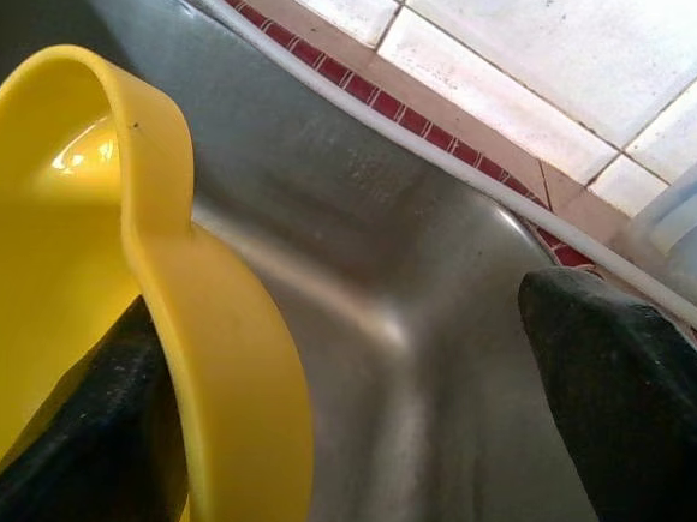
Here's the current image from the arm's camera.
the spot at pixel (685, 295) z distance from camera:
30 centimeters
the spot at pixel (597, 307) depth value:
7 centimeters
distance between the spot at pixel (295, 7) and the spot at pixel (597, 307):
33 centimeters
